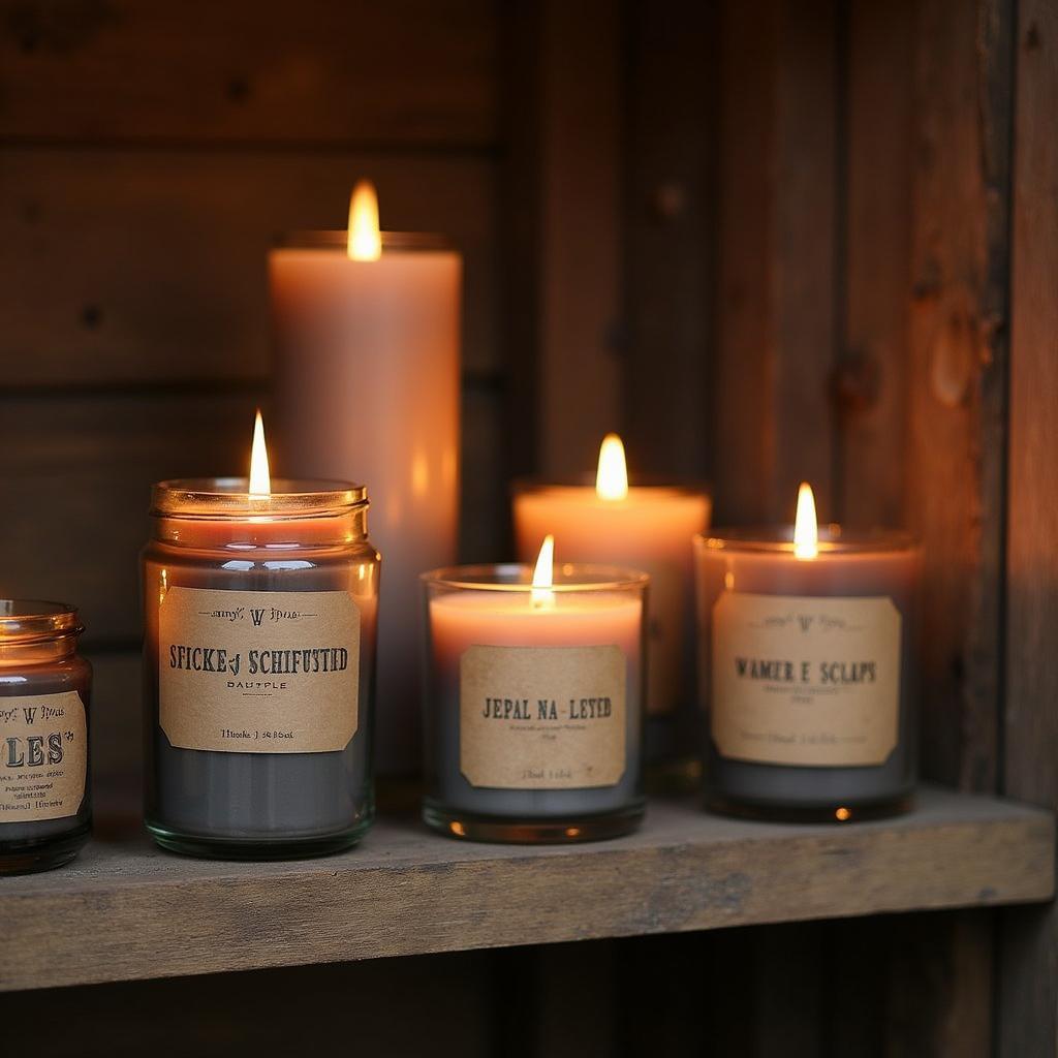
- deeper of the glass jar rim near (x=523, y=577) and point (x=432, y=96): point (x=432, y=96)
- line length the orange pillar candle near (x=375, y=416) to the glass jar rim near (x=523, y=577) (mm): 82
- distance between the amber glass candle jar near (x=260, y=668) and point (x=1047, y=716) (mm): 289
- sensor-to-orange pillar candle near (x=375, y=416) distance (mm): 955
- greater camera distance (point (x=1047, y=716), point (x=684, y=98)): point (x=684, y=98)
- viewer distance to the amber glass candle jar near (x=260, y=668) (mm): 849
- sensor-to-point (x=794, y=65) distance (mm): 1034
